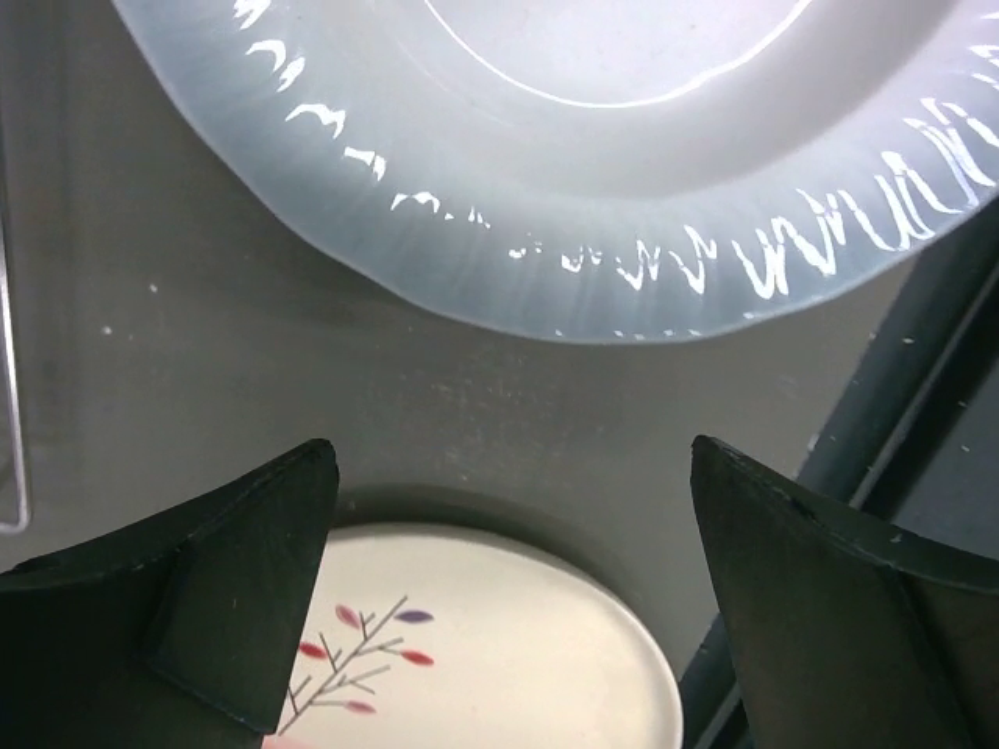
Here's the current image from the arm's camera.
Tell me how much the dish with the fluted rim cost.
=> Can't tell from the photo
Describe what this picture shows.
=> Two dark gripper fingers are open above a grey surface, with a shiny white plate with a fluted rim at the top and a cream plate or tray decorated with a leafy sprig at the bottom.
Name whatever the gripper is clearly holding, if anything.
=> Nothing that can be seen
How far forward of the tool tip is the white plate at [625, 234], along the tool axis? (Unit: mm) Return JSON.
=> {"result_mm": 33}
